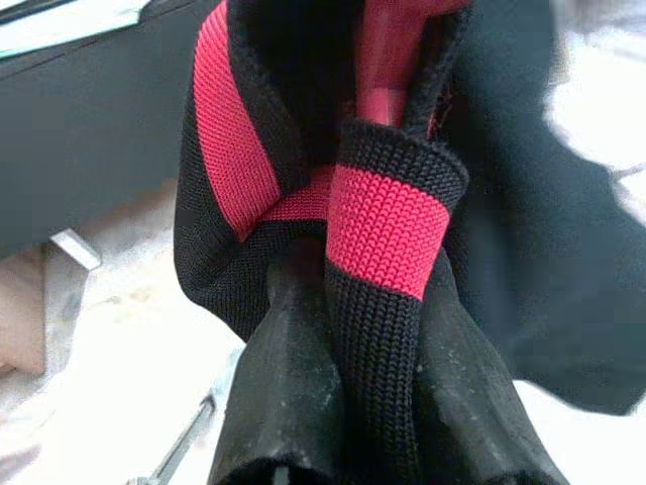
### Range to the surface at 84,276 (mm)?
around 1030 millimeters

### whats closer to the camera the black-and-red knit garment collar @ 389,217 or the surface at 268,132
the black-and-red knit garment collar @ 389,217

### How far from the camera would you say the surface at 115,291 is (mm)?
around 981 millimeters

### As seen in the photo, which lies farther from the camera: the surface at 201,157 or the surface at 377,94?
the surface at 201,157

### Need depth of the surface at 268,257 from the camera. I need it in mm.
around 98 millimeters

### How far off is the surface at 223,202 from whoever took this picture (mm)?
around 91 millimeters

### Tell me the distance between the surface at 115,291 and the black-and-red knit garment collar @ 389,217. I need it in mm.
around 1064 millimeters

